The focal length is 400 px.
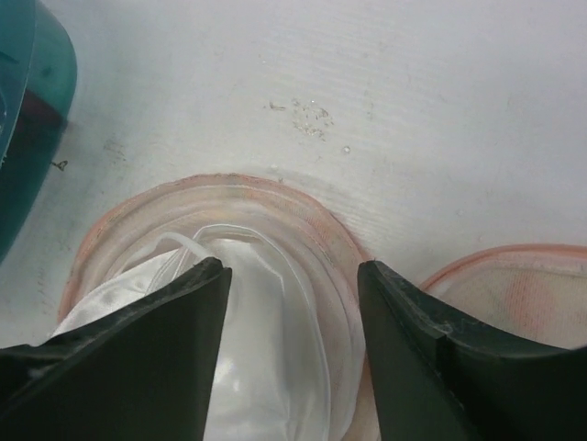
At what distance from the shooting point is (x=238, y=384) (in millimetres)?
171

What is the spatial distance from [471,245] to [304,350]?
0.096 m

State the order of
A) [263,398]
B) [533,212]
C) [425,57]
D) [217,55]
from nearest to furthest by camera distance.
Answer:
[263,398] → [533,212] → [425,57] → [217,55]

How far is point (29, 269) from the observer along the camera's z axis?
245mm

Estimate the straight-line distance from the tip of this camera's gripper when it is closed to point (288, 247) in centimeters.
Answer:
2.9

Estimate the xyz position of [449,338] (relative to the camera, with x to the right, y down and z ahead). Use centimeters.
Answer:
(2.9, 2.2, 7.4)

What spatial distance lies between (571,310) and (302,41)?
0.639 ft

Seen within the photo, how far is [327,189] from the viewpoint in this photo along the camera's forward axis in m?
0.212

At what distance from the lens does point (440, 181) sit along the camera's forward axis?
0.200 metres

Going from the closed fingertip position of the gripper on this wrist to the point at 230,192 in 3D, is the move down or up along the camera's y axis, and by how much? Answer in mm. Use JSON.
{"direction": "up", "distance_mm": 32}

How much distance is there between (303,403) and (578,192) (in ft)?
0.530

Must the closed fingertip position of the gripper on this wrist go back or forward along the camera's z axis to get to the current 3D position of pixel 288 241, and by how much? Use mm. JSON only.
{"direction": "forward", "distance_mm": 30}

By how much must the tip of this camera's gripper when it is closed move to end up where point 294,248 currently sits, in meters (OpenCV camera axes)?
(0.001, -0.006, 0.029)

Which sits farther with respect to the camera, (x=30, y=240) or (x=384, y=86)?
(x=30, y=240)

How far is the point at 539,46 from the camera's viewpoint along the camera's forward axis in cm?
19.9

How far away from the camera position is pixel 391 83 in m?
0.212

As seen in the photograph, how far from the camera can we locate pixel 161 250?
189mm

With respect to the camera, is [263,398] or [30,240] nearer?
[263,398]

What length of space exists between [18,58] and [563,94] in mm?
257

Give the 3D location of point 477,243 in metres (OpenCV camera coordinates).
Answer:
(0.090, 0.011, 0.193)

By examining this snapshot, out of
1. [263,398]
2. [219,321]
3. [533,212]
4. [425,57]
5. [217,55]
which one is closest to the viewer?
[219,321]

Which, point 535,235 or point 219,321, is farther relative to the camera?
point 535,235

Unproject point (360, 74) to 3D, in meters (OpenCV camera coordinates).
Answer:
(0.037, -0.079, 0.216)

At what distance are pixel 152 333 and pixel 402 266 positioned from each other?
14.3 centimetres

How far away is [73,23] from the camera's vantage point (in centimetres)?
26.2

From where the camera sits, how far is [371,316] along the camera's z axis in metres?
0.134

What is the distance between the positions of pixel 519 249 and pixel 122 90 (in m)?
0.242
